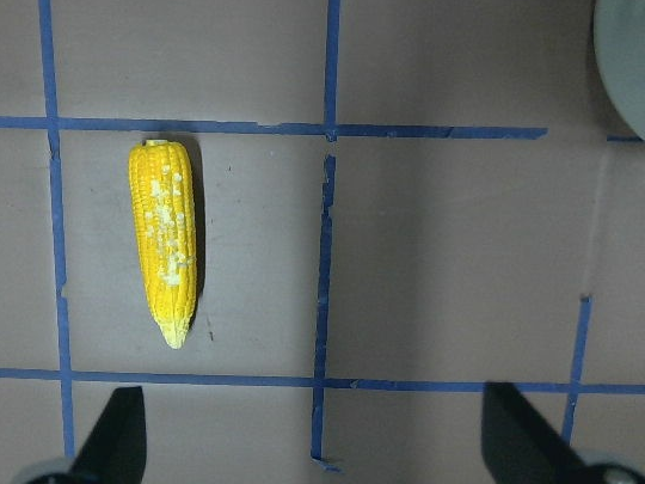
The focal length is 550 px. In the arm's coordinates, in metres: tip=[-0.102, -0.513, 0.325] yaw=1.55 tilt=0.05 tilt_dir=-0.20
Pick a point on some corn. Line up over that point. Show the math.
Corn: at (160, 167)
Going straight down, the gripper lands at: (286, 204)
Offset right in the image: about -0.099 m
Offset up in the image: about 0.039 m
Image right, in the arm's axes = (cos(yaw), sin(yaw)) = (cos(1.55), sin(1.55)) = (0.021, 1.000)
Image up, in the arm's axes = (-sin(yaw), cos(yaw)) = (-1.000, 0.021)
Move = offset right * image right + offset up * image up = -0.099 * (0.021, 1.000) + 0.039 * (-1.000, 0.021) = (-0.041, -0.098) m
Target = tip + move = (-0.102, -0.513) + (-0.041, -0.098) = (-0.143, -0.611) m
Length of the move = sqrt((-0.041)^2 + (-0.098)^2) = 0.106 m
Lined up before moving (within 0.02 m)? 0.106 >= 0.02, so no
